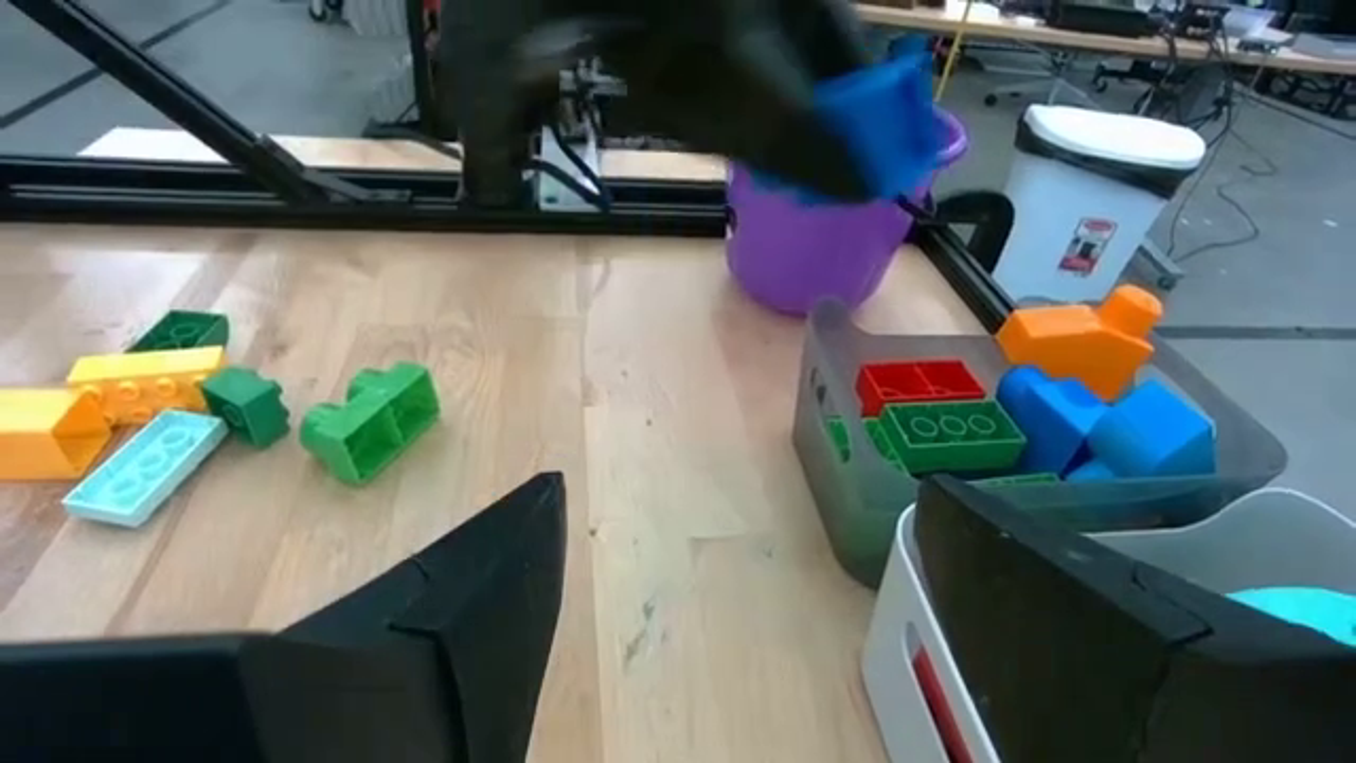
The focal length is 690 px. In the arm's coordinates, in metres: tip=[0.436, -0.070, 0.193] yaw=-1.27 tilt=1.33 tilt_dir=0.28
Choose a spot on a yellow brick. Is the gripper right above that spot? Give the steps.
Yellow brick: at (143, 382)
Going straight down, the gripper lands: below the image
Gap right in the image ≈ -0.262 m
Gap up in the image ≈ 0.194 m
Image right, in the arm's axes = (cos(yaw), sin(yaw)) = (cos(-1.27), sin(-1.27)) = (0.296, -0.955)
Image up, in the arm's axes = (-sin(yaw), cos(yaw)) = (0.955, 0.296)
Move = gap right × image right + gap up × image up = -0.262 × (0.296, -0.955) + 0.194 × (0.955, 0.296) = (0.108, 0.308) m
Target = tip + move = (0.436, -0.070) + (0.108, 0.308) = (0.544, 0.238) m
Distance to move = √(0.108² + 0.308²) = 0.326 m
Lined up (within 0.02 m)? 0.326 ≥ 0.02, so no
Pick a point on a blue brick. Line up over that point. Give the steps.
Blue brick: at (1151, 441)
Going straight down, the gripper lands: below the image
Gap right in the image ≈ 0.197 m
Gap up in the image ≈ 0.146 m
Image right, in the arm's axes = (cos(yaw), sin(yaw)) = (cos(-1.27), sin(-1.27)) = (0.296, -0.955)
Image up, in the arm's axes = (-sin(yaw), cos(yaw)) = (0.955, 0.296)
Move = gap right × image right + gap up × image up = 0.197 × (0.296, -0.955) + 0.146 × (0.955, 0.296) = (0.198, -0.145) m
Target = tip + move = (0.436, -0.070) + (0.198, -0.145) = (0.634, -0.215) m
Distance to move = √(0.198² + (-0.145)²) = 0.245 m
Already lined up (within 0.02 m)? 0.245 ≥ 0.02, so no
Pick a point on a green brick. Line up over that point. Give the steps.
Green brick: at (948, 435)
Going straight down, the gripper lands: below the image
Gap right in the image ≈ 0.129 m
Gap up in the image ≈ 0.181 m
Image right, in the arm's axes = (cos(yaw), sin(yaw)) = (cos(-1.27), sin(-1.27)) = (0.296, -0.955)
Image up, in the arm's axes = (-sin(yaw), cos(yaw)) = (0.955, 0.296)
Move = gap right × image right + gap up × image up = 0.129 × (0.296, -0.955) + 0.181 × (0.955, 0.296) = (0.211, -0.070) m
Target = tip + move = (0.436, -0.070) + (0.211, -0.070) = (0.647, -0.140) m
Distance to move = √(0.211² + (-0.070)²) = 0.222 m
Already lined up (within 0.02 m)? 0.222 ≥ 0.02, so no
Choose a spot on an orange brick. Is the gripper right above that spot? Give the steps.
Orange brick: at (1081, 342)
Going straight down, the gripper lands: below the image
Gap right in the image ≈ 0.207 m
Gap up in the image ≈ 0.229 m
Image right, in the arm's axes = (cos(yaw), sin(yaw)) = (cos(-1.27), sin(-1.27)) = (0.296, -0.955)
Image up, in the arm's axes = (-sin(yaw), cos(yaw)) = (0.955, 0.296)
Move = gap right × image right + gap up × image up = 0.207 × (0.296, -0.955) + 0.229 × (0.955, 0.296) = (0.280, -0.130) m
Target = tip + move = (0.436, -0.070) + (0.280, -0.130) = (0.716, -0.200) m
Distance to move = √(0.280² + (-0.130)²) = 0.309 m
Lined up (within 0.02 m)? 0.309 ≥ 0.02, so no
